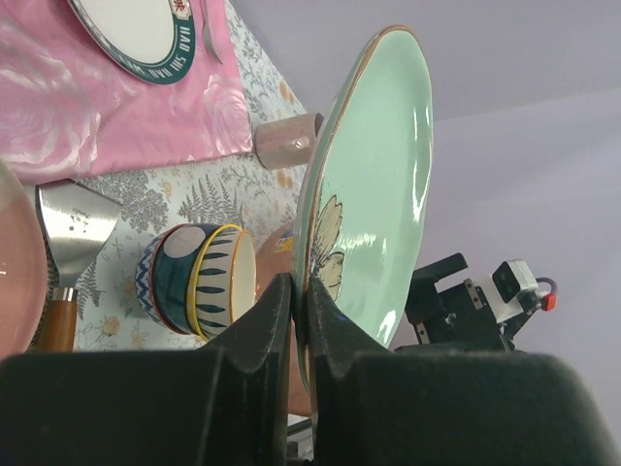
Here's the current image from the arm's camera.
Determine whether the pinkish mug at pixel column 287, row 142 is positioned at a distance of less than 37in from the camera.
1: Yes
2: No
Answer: 1
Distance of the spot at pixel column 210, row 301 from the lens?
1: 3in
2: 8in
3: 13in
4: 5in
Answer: 3
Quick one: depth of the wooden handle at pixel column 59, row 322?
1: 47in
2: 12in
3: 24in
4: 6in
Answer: 2
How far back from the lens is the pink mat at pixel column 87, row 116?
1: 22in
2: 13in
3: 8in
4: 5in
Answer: 2
